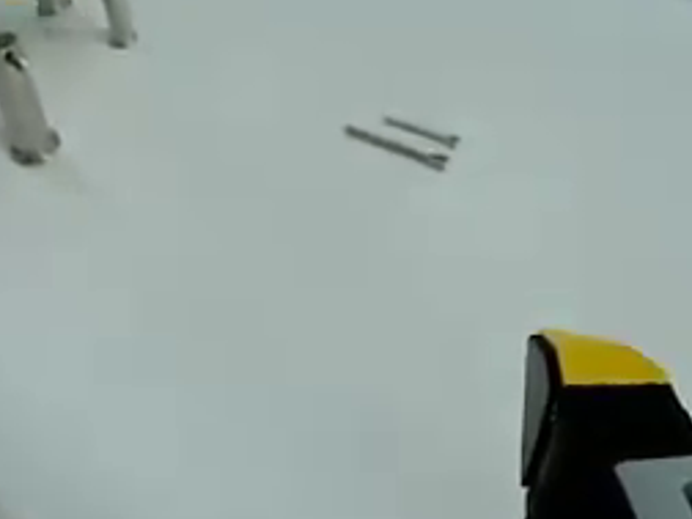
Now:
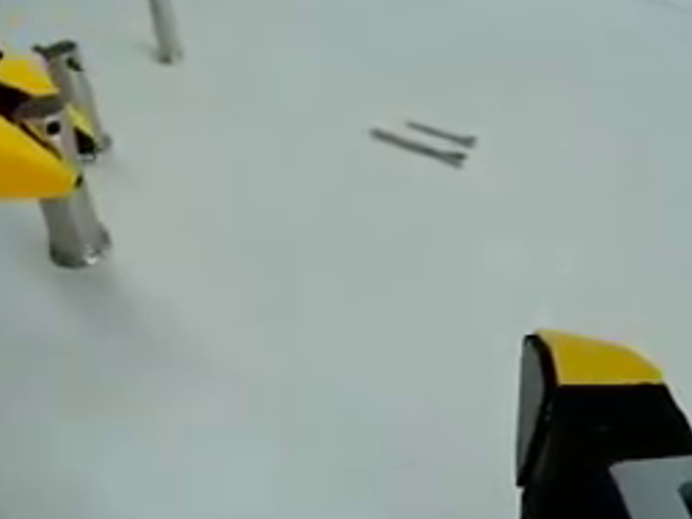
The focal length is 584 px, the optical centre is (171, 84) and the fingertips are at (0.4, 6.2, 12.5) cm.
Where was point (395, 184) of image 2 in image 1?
[373, 184]
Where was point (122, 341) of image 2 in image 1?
[100, 341]
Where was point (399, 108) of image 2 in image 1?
[376, 103]
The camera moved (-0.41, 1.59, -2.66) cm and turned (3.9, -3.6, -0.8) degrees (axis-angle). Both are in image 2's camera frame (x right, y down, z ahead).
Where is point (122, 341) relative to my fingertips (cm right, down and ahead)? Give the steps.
Same point in image 1: (100, 341)
Lens distortion: too large to triangulate
Estimated depth ≈ 20.7 cm
Right of the camera ≈ -1.9 cm
Down from the camera ≈ 9.8 cm
Offset = (right, down, depth) − fingertips = (-1.9, 9.8, 20.7) − (0.4, 6.2, 12.5) = (-2.3, 3.6, 8.2) cm
Would closing now pinch that exact spot? no
